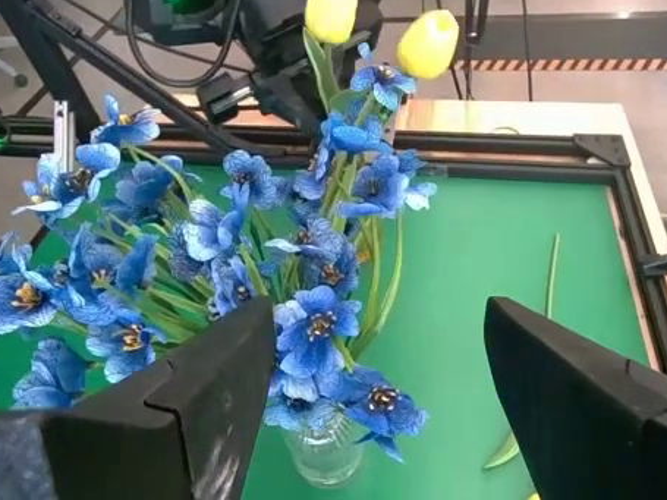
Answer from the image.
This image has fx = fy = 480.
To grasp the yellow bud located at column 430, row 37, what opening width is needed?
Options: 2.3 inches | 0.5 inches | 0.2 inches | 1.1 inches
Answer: 1.1 inches
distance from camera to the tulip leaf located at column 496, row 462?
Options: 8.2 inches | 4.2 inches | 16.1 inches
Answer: 16.1 inches
